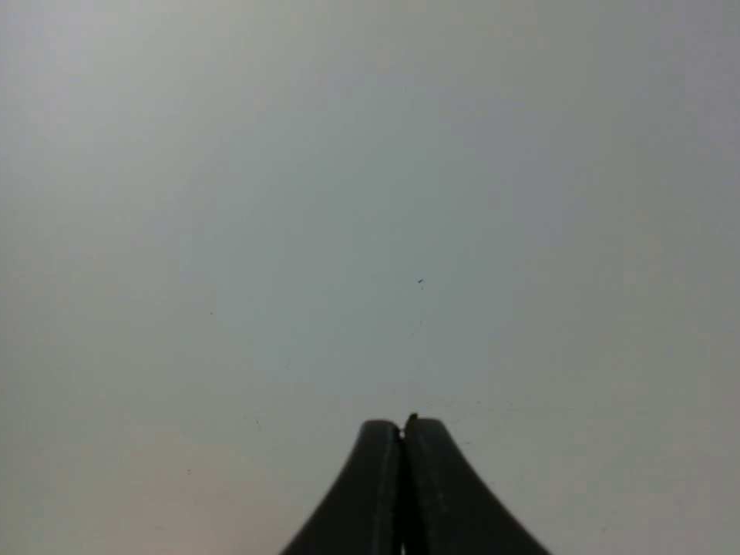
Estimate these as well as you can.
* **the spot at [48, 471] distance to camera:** 97.7 centimetres.
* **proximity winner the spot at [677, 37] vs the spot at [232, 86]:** The spot at [677, 37].
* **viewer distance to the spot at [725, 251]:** 58.8 centimetres.
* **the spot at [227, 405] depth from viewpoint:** 82.8 centimetres.
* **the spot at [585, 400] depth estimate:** 64.6 centimetres.
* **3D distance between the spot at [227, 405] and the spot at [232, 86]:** 36.6 centimetres.
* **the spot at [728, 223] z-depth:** 58.5 centimetres.
